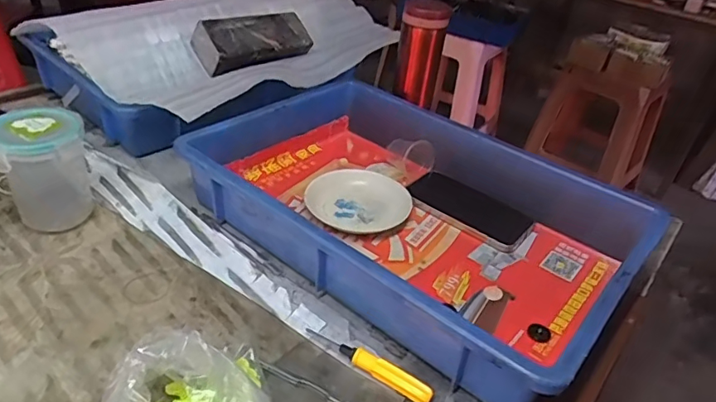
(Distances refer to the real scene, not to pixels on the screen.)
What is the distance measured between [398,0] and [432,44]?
144.6cm

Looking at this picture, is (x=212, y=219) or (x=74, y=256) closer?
(x=74, y=256)

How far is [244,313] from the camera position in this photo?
0.463m

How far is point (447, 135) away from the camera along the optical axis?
0.643 meters

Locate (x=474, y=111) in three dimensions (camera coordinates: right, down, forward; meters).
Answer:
(0.418, -0.323, 1.894)

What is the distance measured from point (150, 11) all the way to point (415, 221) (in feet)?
1.432

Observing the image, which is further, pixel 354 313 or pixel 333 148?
pixel 333 148

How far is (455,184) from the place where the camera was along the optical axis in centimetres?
64.0

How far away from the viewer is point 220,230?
1.805ft

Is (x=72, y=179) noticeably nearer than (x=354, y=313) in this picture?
No

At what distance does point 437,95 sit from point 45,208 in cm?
150.9

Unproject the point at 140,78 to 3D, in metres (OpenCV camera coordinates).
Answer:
(-0.257, -0.146, 0.624)

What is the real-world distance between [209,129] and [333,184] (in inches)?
5.94

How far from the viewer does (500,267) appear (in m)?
0.541

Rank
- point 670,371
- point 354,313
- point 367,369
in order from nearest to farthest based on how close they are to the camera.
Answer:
point 367,369
point 354,313
point 670,371

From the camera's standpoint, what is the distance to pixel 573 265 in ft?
1.795

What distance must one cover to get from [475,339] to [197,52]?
509mm

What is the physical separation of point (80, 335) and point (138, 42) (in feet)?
1.222

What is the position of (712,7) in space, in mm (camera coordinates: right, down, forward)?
(833, -455, 1240)

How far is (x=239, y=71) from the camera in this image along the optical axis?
0.669 meters

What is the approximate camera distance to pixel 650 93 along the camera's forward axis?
4.497 feet

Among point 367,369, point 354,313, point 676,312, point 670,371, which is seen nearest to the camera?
point 367,369

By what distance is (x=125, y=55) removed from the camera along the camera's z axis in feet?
2.065
